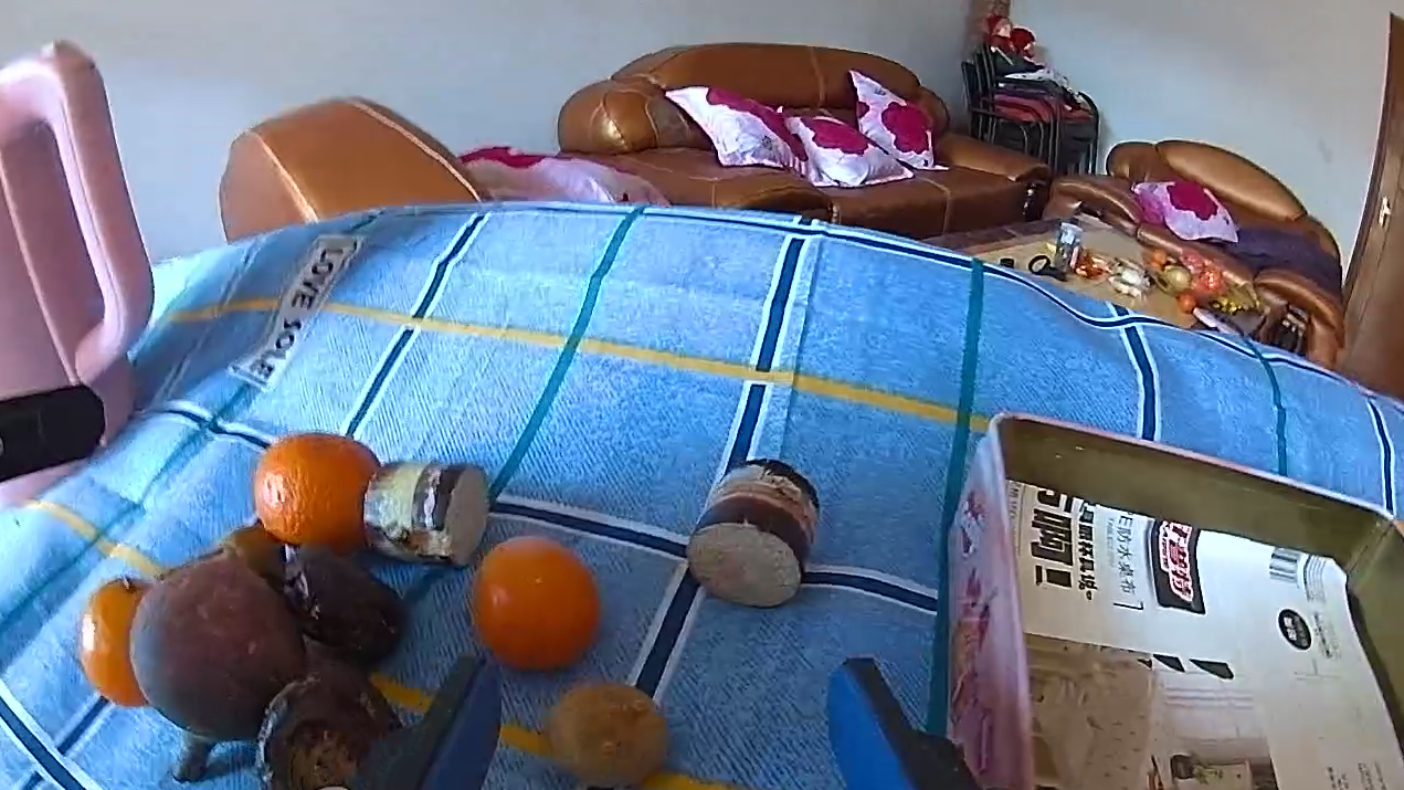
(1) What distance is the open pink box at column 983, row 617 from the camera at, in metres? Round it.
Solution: 0.15 metres
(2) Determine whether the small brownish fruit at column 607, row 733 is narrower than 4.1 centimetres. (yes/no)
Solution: Yes
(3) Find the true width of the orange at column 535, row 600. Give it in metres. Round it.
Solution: 0.03 metres
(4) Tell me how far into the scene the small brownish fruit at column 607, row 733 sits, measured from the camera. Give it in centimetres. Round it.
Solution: 15 centimetres
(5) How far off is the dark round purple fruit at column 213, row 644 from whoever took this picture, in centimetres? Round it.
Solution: 13 centimetres
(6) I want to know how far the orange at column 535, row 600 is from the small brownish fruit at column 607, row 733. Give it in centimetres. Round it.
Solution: 4 centimetres
